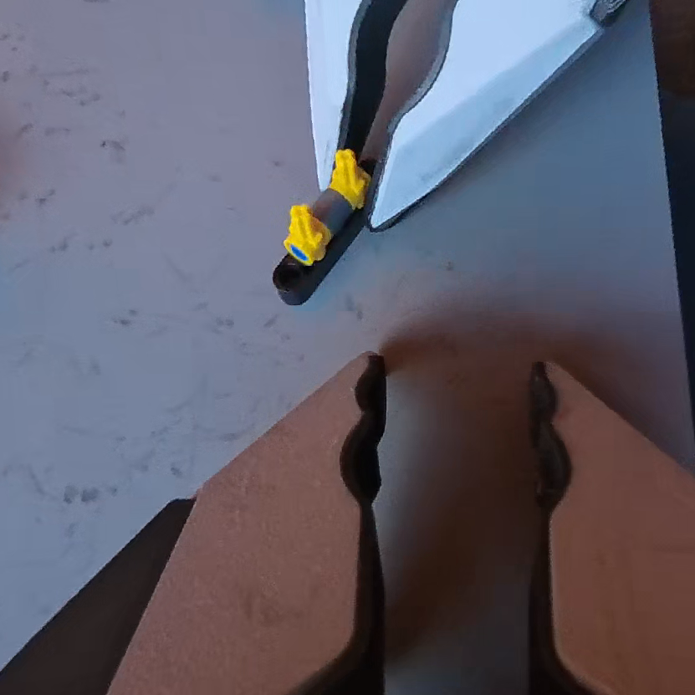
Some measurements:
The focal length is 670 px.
Of the pair pixel (291, 621) and pixel (545, 134), the one farther out is pixel (545, 134).
Of the pair pixel (226, 235) and pixel (12, 604), the one farther out is pixel (226, 235).
Of the pair pixel (509, 640) and pixel (494, 142), the one farther out is pixel (494, 142).
